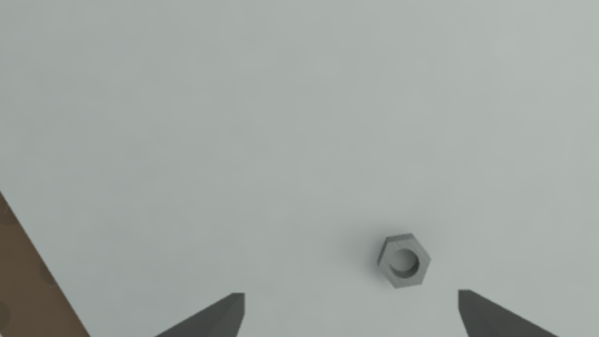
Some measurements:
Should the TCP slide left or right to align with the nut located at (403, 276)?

right

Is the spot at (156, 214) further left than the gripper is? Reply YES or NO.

YES

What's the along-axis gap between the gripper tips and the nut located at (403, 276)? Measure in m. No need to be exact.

0.10

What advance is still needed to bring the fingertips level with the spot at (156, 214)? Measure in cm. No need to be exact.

11

